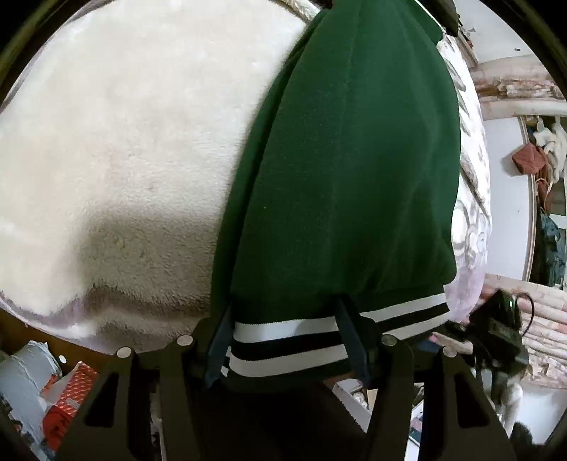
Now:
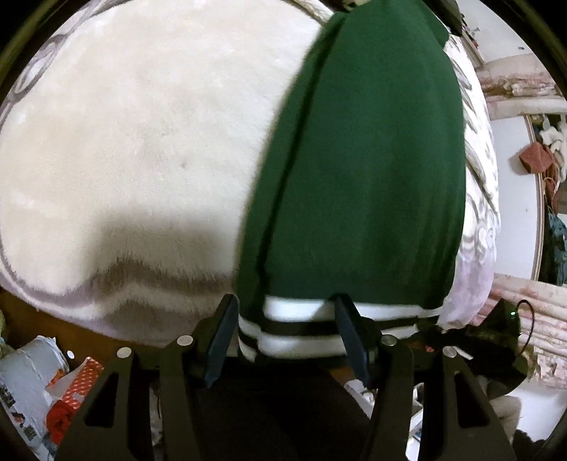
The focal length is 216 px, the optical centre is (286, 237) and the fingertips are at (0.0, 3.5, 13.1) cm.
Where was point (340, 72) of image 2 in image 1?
[313, 75]
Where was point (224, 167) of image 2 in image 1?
[193, 189]
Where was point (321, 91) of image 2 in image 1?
[289, 98]
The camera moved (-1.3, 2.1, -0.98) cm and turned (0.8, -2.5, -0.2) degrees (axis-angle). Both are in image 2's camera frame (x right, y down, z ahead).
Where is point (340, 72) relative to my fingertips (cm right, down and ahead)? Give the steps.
In image 1: (313, 75)
Lens distortion: too large to triangulate
Depth by eye: about 12.4 cm
Right of the camera: about 4.1 cm
Down from the camera: about -12.4 cm
From the fingertips = (right, down, depth) - fingertips = (4.1, -12.4, 12.4) - (0.0, 3.5, 13.1) = (4.1, -15.9, -0.7) cm
Between the fingers? no
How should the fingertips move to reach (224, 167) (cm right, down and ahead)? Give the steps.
In image 1: (193, 189)
Lens distortion: small
Without the rotation = (193, 189) rotated by (-0.8, 2.5, 0.2) degrees = (204, 193)
Disparity in y = 193 - 167 = 26 px
Pixels from centre = 193 - 237 = -44 px
Depth = (focal length * move down - pixels from centre * move ahead) / disparity = (216 * 2.1 - (-44) * (-0.98)) / 26 = (453.6 - 43.12) / 26 = 410.48 / 26 = 15.8 cm
Right of the camera: about -4.8 cm
Down from the camera: about -5.4 cm
From the fingertips = (right, down, depth) - fingertips = (-4.8, -5.4, 15.8) - (0.0, 3.5, 13.1) = (-4.8, -8.9, 2.7) cm
Between the fingers? no
